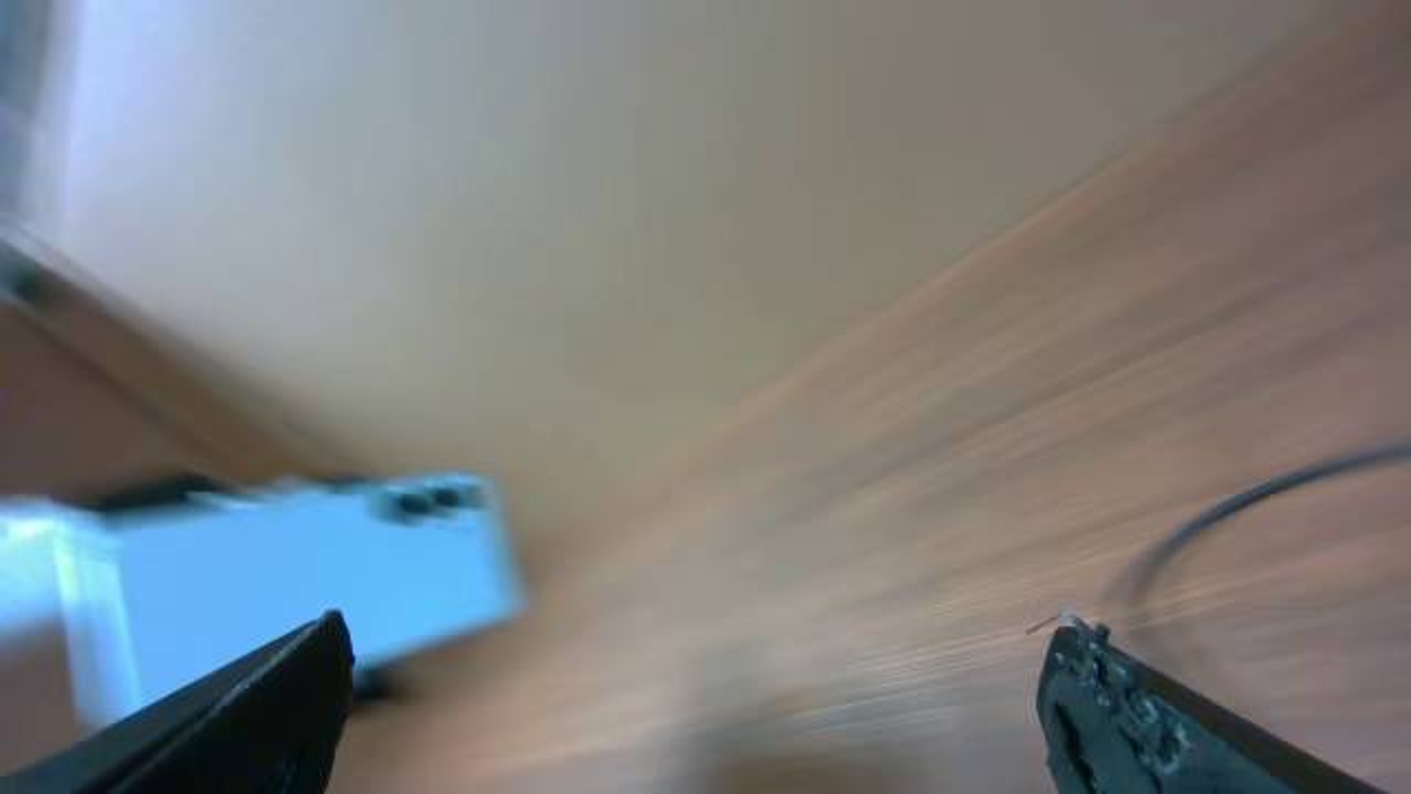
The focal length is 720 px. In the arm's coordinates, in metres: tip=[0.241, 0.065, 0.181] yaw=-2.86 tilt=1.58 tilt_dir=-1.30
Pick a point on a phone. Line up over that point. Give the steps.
Phone: pixel (289, 585)
Spot straight below the gripper: below the picture
Offset right in the picture ≈ -0.176 m
Offset up in the picture ≈ 0.138 m
Picture right, in the arm's axes = (cos(yaw), sin(yaw)) = (cos(-2.86), sin(-2.86)) = (-0.961, -0.278)
Picture up, in the arm's axes = (-sin(yaw), cos(yaw)) = (0.278, -0.961)
Move = offset right × picture right + offset up × picture up = -0.176 × (-0.961, -0.278) + 0.138 × (0.278, -0.961) = (0.207, -0.084) m
Target = tip + move = (0.241, 0.065) + (0.207, -0.084) = (0.448, -0.019) m
Distance to move = √(0.207² + (-0.084)²) = 0.223 m
Lined up before the move (within 0.02 m)? 0.223 ≥ 0.02, so no
